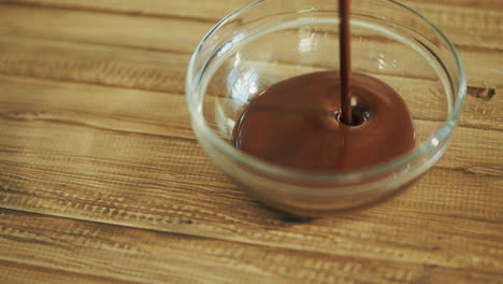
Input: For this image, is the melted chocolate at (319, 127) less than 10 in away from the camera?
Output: No
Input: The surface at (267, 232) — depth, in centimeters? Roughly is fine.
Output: 51 cm
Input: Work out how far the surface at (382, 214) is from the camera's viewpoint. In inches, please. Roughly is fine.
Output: 20 in
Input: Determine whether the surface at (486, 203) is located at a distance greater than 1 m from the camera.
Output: No
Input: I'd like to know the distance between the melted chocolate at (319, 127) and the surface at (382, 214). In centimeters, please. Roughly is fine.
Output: 6 cm
